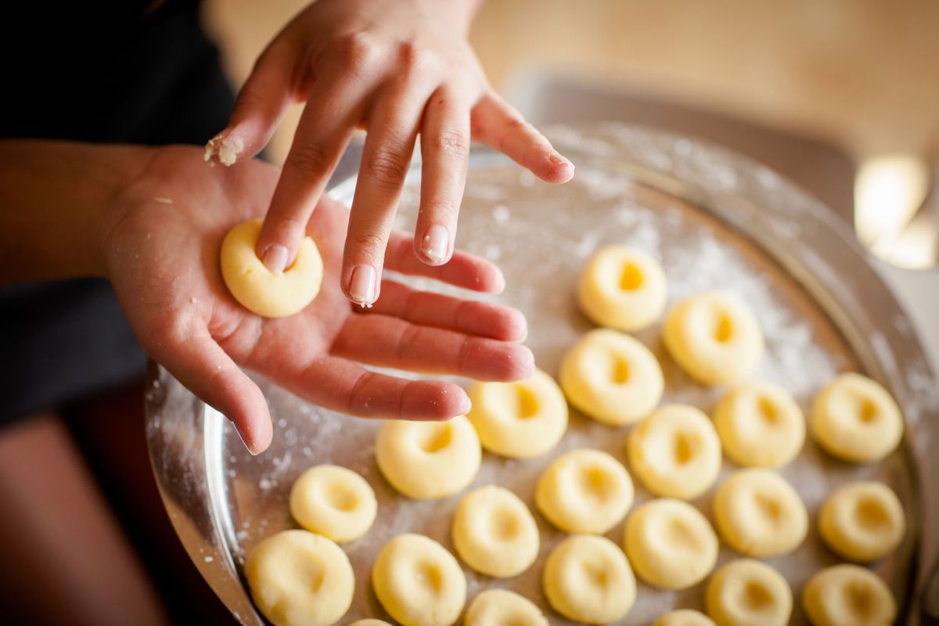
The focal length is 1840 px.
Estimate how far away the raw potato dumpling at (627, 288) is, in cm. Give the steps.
Opposite edges: (576, 289), (667, 289)
Real span: about 4.1 cm
Span in pixels = 667 - 576 = 91 px
Distance = focal length * real span / span in pixels = 1840 * 4.1 / 91 = 82.9 cm
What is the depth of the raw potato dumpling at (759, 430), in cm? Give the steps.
Opposite edges: (714, 424), (805, 424)
Real span: about 4.1 cm
Span in pixels = 805 - 714 = 91 px
Distance = focal length * real span / span in pixels = 1840 * 4.1 / 91 = 82.9 cm
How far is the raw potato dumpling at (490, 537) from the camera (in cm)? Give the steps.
Opposite edges: (495, 486), (495, 578)
Real span: about 3.8 cm
Span in pixels = 578 - 486 = 92 px
Distance = focal length * real span / span in pixels = 1840 * 3.8 / 92 = 76.0 cm
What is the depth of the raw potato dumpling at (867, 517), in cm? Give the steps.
Opposite edges: (817, 522), (906, 522)
Real span: about 3.8 cm
Span in pixels = 906 - 817 = 89 px
Distance = focal length * real span / span in pixels = 1840 * 3.8 / 89 = 78.6 cm
